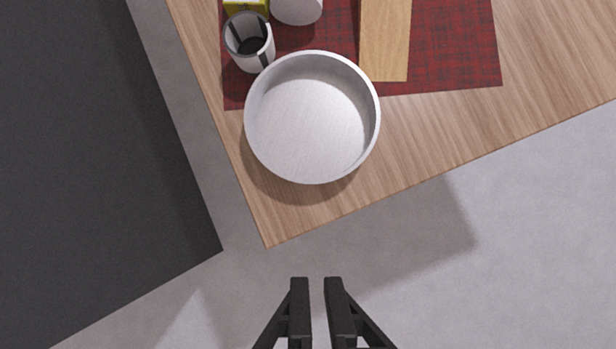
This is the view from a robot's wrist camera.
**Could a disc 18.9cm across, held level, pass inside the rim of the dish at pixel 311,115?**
No.

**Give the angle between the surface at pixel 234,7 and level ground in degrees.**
89 degrees.

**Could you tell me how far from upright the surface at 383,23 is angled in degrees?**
74 degrees.

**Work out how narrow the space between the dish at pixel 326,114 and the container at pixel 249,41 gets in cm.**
0.7cm.

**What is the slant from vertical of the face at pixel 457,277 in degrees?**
90 degrees.

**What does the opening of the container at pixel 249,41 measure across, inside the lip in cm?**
3.7cm.

